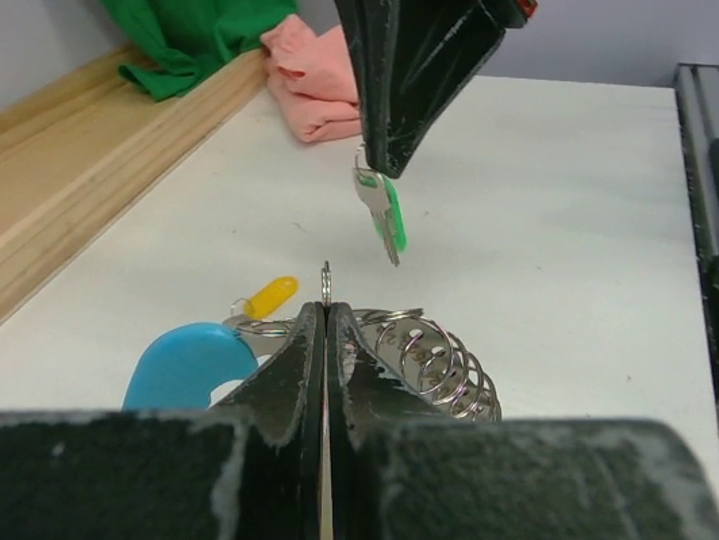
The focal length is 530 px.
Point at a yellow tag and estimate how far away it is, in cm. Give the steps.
Position in the image: (265, 302)
Edges: (247, 316), (295, 279)
Size in pixels = √((295 - 247)² + (316 - 279)²) = 61 px
True size ≈ 4.7 cm
Distance from the camera = focal length × true size / size in pixels = 530 × 4.7 / 61 = 40.8 cm
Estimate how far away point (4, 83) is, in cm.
62.2
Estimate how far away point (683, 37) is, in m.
0.63
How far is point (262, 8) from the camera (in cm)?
69.3
